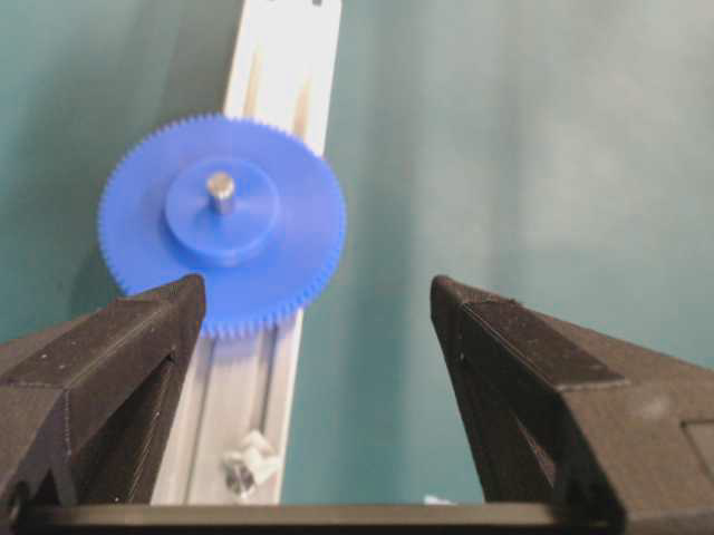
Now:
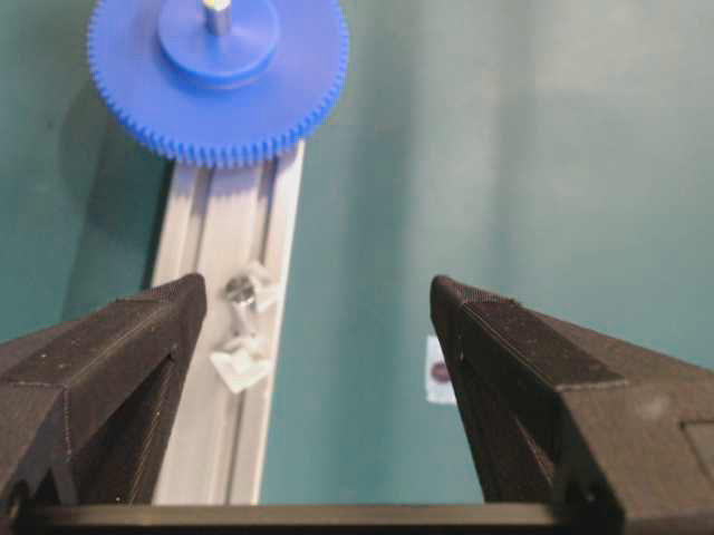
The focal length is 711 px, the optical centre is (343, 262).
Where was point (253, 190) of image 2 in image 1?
[254, 358]
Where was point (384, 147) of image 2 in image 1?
[381, 306]
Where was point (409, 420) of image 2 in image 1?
out of view
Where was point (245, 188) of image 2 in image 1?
[246, 357]
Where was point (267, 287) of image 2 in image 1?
[266, 459]
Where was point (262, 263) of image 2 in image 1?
[262, 432]
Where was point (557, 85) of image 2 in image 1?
[547, 239]
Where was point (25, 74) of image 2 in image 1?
[37, 238]
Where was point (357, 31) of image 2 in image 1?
[355, 190]
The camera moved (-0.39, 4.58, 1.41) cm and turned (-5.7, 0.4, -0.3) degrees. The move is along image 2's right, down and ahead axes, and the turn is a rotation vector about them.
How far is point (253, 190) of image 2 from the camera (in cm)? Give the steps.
Match in image 1: (254, 358)
Lens distortion: small
Without the rotation = (254, 358) rotated by (5.7, -0.4, 0.3) degrees = (249, 286)
Disparity in y = 286 - 190 = 96 px
Pixels from centre = 286 - 262 = 24 px
Depth = (focal length * move down - pixels from centre * move ahead) / disparity = (711 * 4.58 - 24 * 1.41) / 96 = (3256.38 - 33.84) / 96 = 3222.54 / 96 = 33.6 cm
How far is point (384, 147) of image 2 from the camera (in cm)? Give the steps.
Match in image 1: (381, 306)
Lens distortion: small
Without the rotation = (381, 306) rotated by (5.7, -0.4, 0.3) degrees = (376, 235)
Disparity in y = 235 - 147 = 88 px
Pixels from centre = 235 - 262 = -27 px
Depth = (focal length * move down - pixels from centre * move ahead) / disparity = (711 * 4.58 - (-27) * 1.41) / 88 = (3256.38 - (-38.07)) / 88 = 3294.45 / 88 = 37.4 cm
